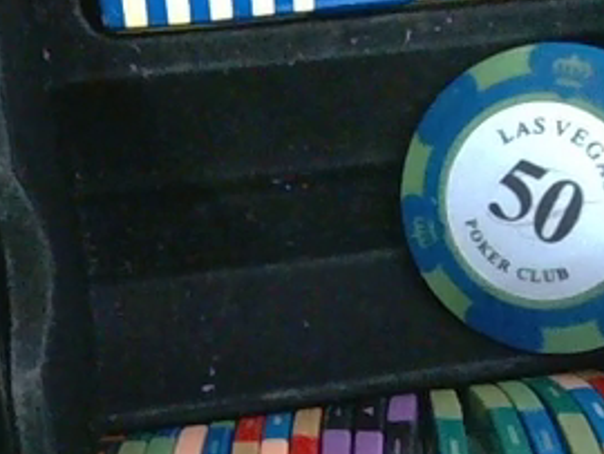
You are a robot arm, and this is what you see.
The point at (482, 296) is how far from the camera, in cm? Approximately 12.1 cm
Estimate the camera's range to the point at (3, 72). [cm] Approximately 8.5 cm
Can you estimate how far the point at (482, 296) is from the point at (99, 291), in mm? Approximately 52 mm
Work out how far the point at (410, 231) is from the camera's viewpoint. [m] Approximately 0.126 m
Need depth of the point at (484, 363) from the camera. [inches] Approximately 4.7 in
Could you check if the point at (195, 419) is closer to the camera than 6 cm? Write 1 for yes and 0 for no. 0
